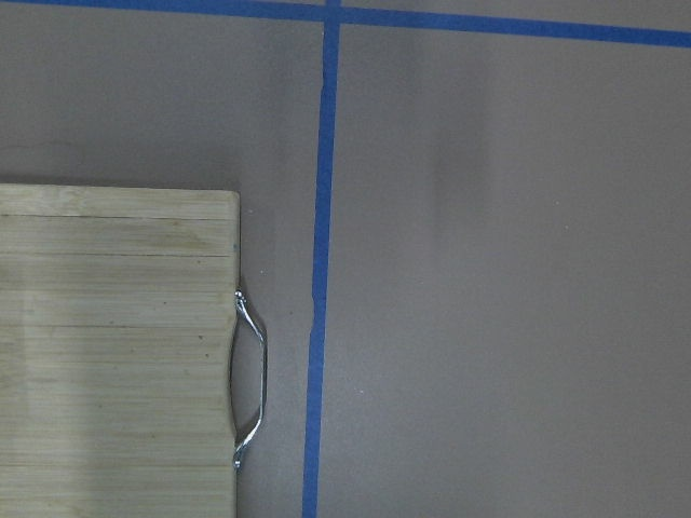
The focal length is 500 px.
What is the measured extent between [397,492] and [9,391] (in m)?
0.26

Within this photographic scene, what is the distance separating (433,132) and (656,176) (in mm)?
159

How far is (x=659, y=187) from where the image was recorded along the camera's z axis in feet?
1.13

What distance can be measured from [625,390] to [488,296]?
4.77 inches

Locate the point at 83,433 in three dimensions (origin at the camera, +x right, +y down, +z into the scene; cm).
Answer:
(-16.7, 11.2, 31.7)

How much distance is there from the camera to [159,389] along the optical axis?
31.8 centimetres

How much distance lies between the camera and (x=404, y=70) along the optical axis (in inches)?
12.96

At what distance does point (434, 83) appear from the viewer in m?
0.33

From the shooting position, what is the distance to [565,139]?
338 millimetres

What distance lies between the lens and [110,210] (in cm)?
30.7

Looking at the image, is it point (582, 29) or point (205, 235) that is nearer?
point (205, 235)

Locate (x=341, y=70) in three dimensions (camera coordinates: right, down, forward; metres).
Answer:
(-0.003, -0.122, 0.327)

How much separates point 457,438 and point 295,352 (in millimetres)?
128

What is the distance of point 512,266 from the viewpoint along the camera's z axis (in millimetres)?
342

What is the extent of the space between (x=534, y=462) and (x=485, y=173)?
206 mm

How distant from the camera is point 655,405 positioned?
0.35 metres

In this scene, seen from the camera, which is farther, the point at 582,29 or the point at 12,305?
the point at 582,29

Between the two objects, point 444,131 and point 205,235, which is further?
point 444,131

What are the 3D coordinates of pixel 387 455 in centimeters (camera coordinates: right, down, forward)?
(2.8, 13.8, 34.6)

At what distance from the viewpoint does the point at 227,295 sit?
1.036 ft

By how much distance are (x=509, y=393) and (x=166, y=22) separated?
0.34 meters
